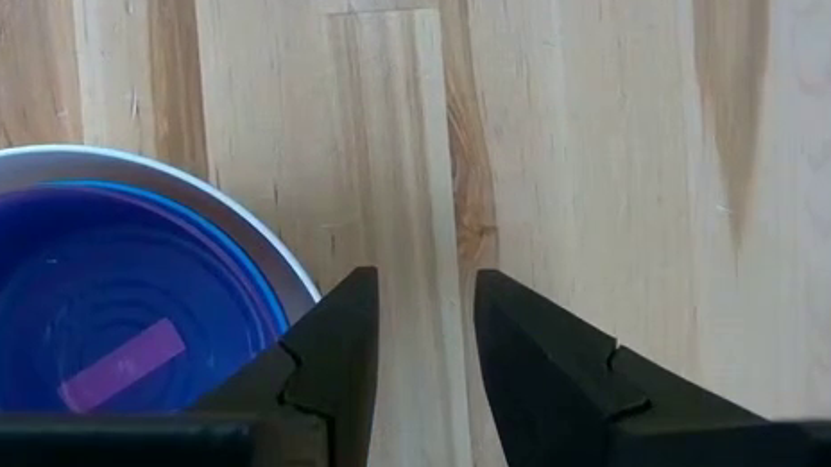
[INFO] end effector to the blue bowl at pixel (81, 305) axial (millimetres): 75
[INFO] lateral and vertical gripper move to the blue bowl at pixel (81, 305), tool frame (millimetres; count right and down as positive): (-110, 43)
